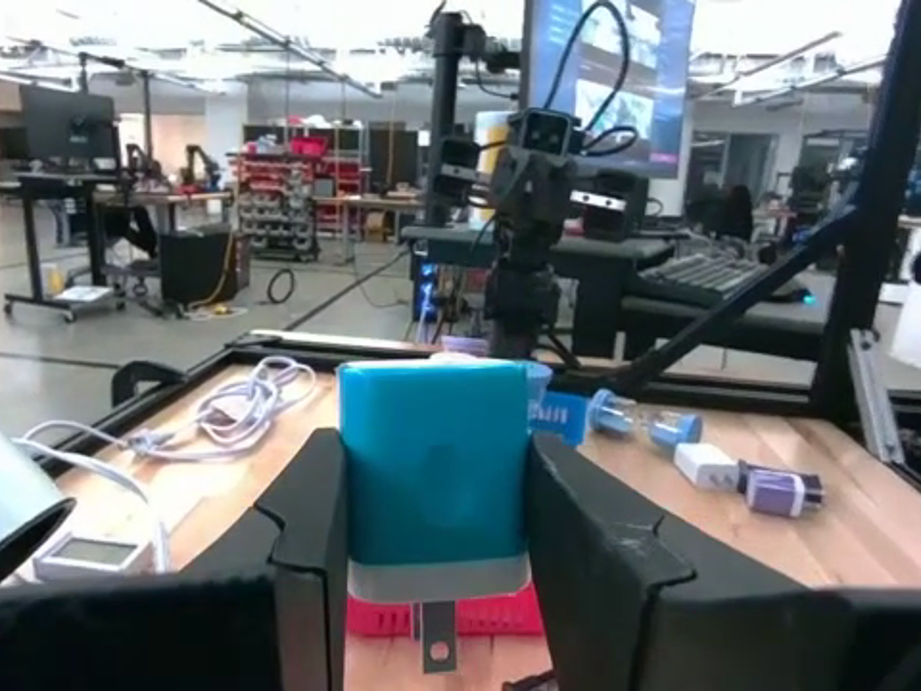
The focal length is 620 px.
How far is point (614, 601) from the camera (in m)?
0.068
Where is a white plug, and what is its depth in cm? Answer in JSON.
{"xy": [707, 467], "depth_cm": 52.7}
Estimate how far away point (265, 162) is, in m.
5.026
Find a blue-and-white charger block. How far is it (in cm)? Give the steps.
Location: (434, 415)
Opposite edges: (433, 362), (438, 600)
Apparent size = sqrt((438 - 433)^2 + (600 - 362)^2) = 238 px
Real size: about 3.7 cm
Depth = focal length * real size / apparent size = 620 * 3.7 / 238 = 9.6 cm
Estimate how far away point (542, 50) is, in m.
0.977
